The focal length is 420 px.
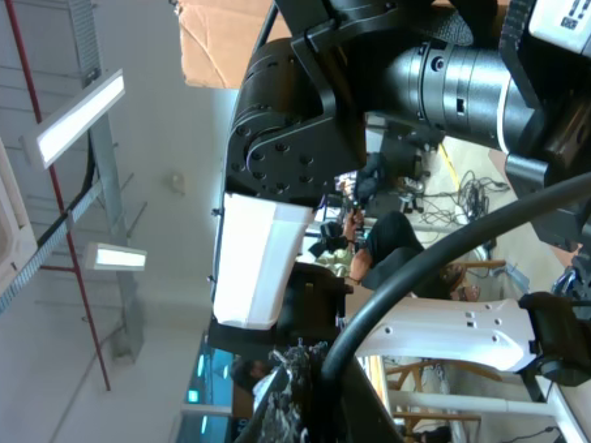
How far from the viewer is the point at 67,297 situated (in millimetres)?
3917

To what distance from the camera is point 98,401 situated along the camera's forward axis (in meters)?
4.24

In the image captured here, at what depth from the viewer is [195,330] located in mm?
4923

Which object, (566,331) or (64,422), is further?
(64,422)

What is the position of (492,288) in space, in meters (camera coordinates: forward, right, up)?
(2.361, 1.144, -0.389)

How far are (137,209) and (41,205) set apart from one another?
921mm

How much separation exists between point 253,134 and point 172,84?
375.7 cm

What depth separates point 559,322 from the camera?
41.6cm

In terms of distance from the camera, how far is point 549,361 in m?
0.41

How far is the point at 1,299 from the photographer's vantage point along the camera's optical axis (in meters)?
2.43

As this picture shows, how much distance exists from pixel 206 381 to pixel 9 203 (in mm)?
2869

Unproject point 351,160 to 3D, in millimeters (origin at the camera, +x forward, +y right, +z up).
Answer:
(207, 28, 30)

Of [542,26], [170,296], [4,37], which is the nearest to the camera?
[542,26]

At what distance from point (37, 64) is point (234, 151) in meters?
4.01

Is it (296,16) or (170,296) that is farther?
(170,296)

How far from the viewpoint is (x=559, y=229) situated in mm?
137

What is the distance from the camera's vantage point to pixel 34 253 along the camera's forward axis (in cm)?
269.5

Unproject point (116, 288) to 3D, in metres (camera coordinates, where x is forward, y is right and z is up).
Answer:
(4.575, -1.844, -0.697)

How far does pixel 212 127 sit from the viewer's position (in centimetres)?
380.5

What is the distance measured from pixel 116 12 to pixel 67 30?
40.5cm

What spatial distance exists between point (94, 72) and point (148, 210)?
4.386 ft

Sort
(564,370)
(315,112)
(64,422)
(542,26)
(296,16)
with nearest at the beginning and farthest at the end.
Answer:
(542,26) → (296,16) → (315,112) → (564,370) → (64,422)

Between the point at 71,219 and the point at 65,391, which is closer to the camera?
the point at 71,219
